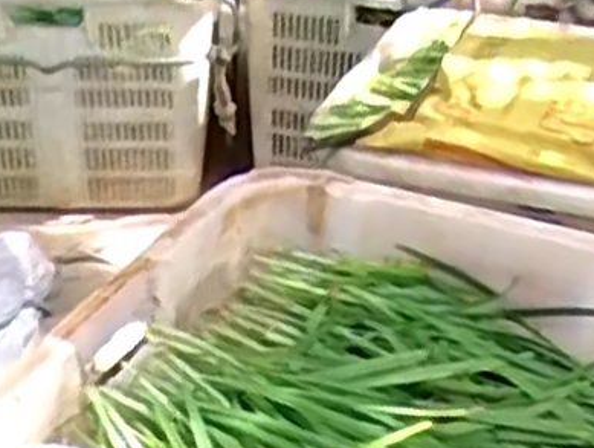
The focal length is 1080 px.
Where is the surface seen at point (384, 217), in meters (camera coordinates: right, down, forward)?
(0.071, -0.005, 0.883)

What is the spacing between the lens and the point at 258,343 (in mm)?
783

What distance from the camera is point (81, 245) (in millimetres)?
1477

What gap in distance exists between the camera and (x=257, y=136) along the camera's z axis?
1.56 metres

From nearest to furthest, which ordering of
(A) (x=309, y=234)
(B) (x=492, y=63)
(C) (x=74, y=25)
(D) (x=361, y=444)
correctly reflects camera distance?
(D) (x=361, y=444)
(A) (x=309, y=234)
(B) (x=492, y=63)
(C) (x=74, y=25)

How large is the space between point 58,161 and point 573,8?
0.71 m

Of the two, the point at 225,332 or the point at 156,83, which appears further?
the point at 156,83

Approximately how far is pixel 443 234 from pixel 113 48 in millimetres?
654

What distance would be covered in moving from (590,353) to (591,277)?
6.7 cm

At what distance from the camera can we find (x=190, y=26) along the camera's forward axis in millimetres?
1355

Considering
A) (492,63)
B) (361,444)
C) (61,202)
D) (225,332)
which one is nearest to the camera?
(361,444)

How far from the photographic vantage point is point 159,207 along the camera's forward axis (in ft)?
5.02

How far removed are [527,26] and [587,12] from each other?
13.3 cm

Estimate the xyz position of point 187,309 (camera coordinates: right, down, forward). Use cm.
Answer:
(-8.3, 6.4, 81.5)

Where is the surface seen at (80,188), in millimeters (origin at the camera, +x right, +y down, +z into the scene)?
(-300, -49, 1491)

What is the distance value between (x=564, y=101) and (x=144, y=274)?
1.427 ft

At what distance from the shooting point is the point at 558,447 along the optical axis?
0.72 metres

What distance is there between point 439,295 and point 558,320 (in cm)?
10.0

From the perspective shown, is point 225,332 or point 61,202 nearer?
point 225,332

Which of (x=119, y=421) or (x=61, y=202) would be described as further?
(x=61, y=202)

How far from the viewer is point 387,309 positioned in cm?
80.6

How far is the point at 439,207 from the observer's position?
34.38 inches

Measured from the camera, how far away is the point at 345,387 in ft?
2.29
